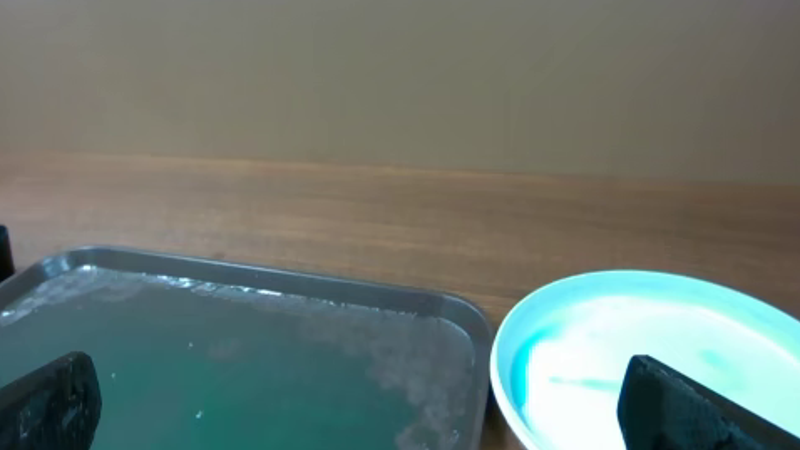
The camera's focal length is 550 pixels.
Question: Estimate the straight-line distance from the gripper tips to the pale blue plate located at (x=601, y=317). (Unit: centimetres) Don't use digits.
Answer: thirty-two centimetres

